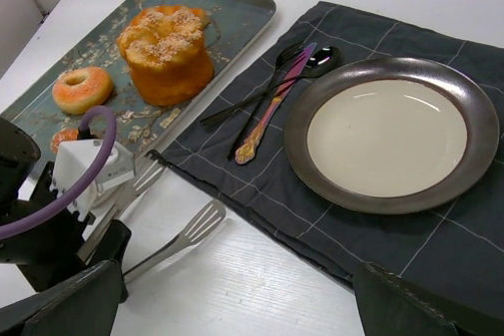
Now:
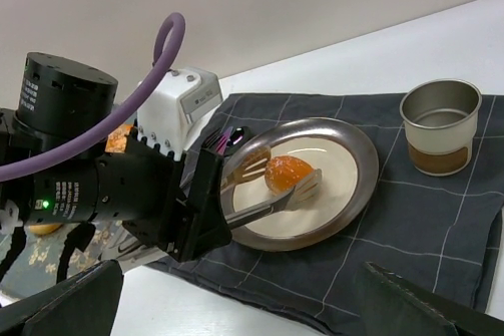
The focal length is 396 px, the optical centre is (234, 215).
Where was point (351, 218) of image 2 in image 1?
[449, 195]
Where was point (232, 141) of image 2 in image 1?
[316, 62]
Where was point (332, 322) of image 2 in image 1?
hidden
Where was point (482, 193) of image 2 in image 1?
out of view
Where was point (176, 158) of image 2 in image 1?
moved
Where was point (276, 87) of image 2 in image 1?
[378, 7]
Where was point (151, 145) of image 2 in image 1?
moved
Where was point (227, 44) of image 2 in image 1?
out of view
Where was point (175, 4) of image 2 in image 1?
out of view
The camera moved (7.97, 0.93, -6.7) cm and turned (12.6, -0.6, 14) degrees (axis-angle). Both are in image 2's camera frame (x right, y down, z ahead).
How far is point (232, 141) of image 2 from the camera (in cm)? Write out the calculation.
Same point in image 1: (316, 62)
Lens distortion: small
Corrected for the turn = (316, 62) rotated by (-12.6, 0.6, -14) degrees = (288, 140)
Parallax in x = 288 - 232 = 56 px
Pixels from centre = 288 - 234 = 54 px
Depth = (focal length * move right - pixels from centre * move ahead) / parallax = (396 * 7.97 - 54 * (-6.7)) / 56 = (3156.12 - (-361.8)) / 56 = 3517.92 / 56 = 62.8 cm
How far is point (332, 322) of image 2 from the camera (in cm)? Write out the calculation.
Same point in image 1: hidden, so can't triangulate
Depth by eye ~ 39.0 cm
